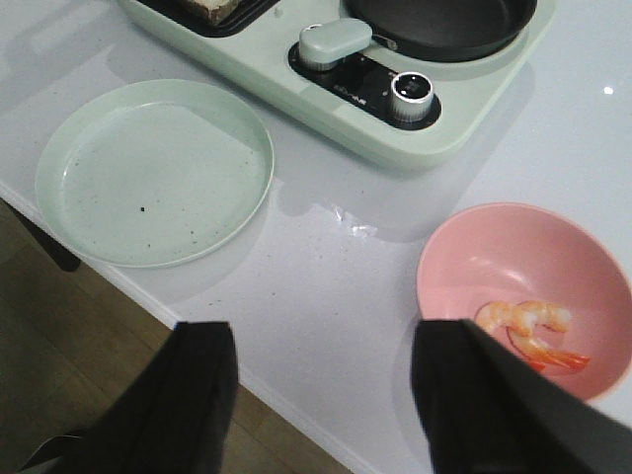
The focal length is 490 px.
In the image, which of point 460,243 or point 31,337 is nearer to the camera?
point 460,243

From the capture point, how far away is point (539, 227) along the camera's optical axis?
0.34 meters

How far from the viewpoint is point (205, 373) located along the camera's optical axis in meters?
0.09

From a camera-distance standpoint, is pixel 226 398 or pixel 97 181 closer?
pixel 226 398

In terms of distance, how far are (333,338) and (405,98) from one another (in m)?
0.18

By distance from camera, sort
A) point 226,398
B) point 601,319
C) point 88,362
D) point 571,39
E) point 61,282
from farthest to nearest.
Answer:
point 61,282, point 88,362, point 571,39, point 601,319, point 226,398

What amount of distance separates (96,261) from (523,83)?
0.41 meters

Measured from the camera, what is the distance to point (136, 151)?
0.41 metres

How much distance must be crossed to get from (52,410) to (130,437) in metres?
1.16

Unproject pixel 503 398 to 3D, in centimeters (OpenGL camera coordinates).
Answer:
(3.2, -2.9, -8.3)

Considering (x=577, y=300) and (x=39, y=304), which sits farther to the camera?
(x=39, y=304)

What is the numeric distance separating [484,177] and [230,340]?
35.8 centimetres

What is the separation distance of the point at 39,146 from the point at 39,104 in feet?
0.17

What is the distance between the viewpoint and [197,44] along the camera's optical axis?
16.43 inches

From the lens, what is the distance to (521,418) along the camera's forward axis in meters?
0.08

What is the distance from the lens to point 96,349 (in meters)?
1.11

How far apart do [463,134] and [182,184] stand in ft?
0.73

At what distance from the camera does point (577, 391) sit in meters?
0.29

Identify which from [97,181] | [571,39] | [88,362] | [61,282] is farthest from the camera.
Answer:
[61,282]

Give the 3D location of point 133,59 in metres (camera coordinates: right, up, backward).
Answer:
(-0.175, 0.161, -0.477)

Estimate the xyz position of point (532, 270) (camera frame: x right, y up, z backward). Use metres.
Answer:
(0.157, -0.032, -0.350)

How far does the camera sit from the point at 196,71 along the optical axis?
0.47 meters

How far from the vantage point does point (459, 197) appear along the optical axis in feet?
1.33
